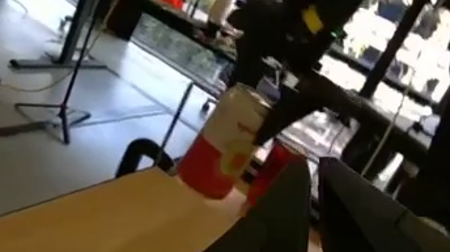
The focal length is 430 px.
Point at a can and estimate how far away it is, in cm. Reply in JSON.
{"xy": [212, 166], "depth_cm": 44.2}
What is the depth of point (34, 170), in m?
1.933
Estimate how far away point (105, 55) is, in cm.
366.4
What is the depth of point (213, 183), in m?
0.449
